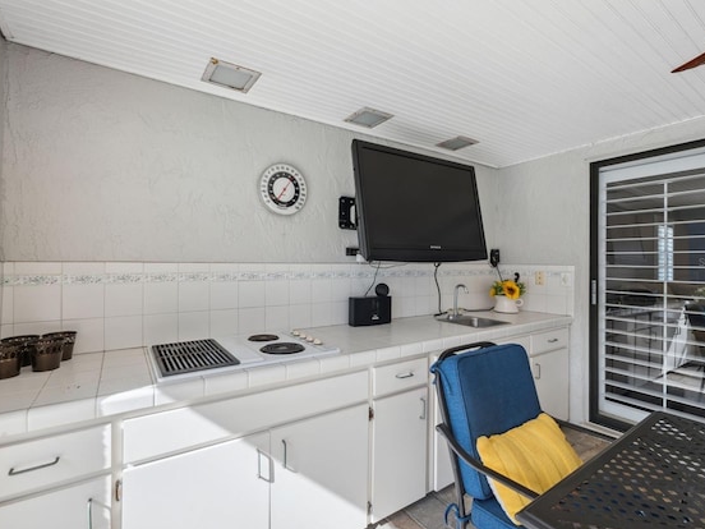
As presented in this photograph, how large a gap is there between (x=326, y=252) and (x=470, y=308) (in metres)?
1.62

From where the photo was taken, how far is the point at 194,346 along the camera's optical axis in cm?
166

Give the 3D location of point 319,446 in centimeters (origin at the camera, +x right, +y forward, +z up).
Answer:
(-15, 156, -81)

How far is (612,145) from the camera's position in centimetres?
278

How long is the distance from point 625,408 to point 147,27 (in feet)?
12.7

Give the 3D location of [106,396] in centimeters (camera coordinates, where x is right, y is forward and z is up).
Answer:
(-80, 110, -43)

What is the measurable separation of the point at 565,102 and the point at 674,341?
1831mm

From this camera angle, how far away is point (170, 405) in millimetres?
1218

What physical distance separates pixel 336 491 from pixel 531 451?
0.88 metres

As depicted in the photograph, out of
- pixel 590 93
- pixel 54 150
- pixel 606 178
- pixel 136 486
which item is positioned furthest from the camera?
pixel 606 178

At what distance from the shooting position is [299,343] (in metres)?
1.80

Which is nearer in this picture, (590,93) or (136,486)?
(136,486)

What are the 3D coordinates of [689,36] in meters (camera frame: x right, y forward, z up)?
(1.45, 1.58, 0.99)

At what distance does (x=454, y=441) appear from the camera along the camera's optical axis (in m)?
1.25

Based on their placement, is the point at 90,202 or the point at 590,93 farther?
the point at 590,93

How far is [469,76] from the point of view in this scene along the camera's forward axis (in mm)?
1869

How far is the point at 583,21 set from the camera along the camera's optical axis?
1.47 meters

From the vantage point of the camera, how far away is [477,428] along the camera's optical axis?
1.25 metres

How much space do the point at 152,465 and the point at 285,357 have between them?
23.7 inches

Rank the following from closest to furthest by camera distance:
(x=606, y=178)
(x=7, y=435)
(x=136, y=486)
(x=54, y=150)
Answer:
(x=7, y=435) < (x=136, y=486) < (x=54, y=150) < (x=606, y=178)

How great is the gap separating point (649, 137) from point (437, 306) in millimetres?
1935

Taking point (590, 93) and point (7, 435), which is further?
point (590, 93)

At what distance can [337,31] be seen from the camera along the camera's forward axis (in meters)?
1.50
